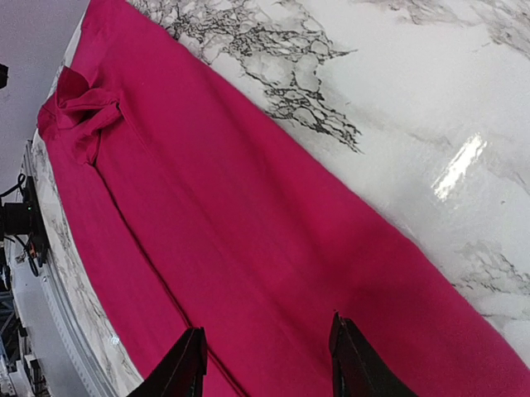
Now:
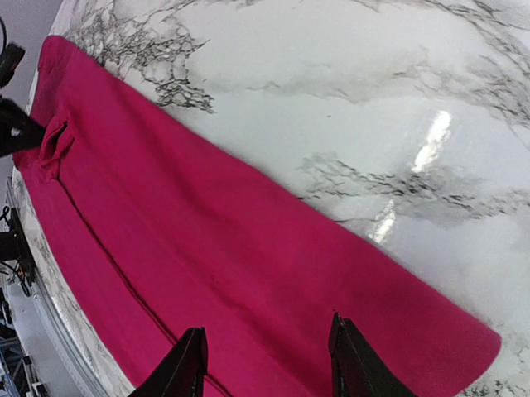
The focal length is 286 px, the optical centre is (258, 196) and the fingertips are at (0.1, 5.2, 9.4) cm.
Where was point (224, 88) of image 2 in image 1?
[378, 124]
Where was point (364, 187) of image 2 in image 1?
[516, 286]
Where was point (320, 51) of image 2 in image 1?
[502, 119]
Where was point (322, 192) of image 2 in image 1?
[477, 283]
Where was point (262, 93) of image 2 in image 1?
[429, 148]
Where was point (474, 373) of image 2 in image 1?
out of view
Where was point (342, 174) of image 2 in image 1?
[500, 269]
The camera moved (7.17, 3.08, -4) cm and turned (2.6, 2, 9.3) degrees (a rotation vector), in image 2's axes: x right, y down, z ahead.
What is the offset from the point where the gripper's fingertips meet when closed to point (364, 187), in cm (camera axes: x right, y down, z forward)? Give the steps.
Match in image 1: (516, 286)
Lens distortion: too large to triangulate
Depth ≈ 13.4 cm
Right of the camera ≈ 5.2 cm
Down from the camera ≈ -0.5 cm
Offset = (right, down, depth) − fingertips = (5.2, -0.5, 13.4) − (0.1, 5.2, 9.4) = (5.1, -5.7, 4.0) cm
If I closed now, would that point be between the fingertips? no
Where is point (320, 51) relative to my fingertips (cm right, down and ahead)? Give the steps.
Match in image 1: (502, 119)
Lens distortion: too large to triangulate
Depth ≈ 14.3 cm
Right of the camera ≈ 3.4 cm
Down from the camera ≈ -8.1 cm
Offset = (right, down, depth) − fingertips = (3.4, -8.1, 14.3) − (0.1, 5.2, 9.4) = (3.3, -13.3, 4.9) cm
If I closed now, would that point be between the fingertips? no
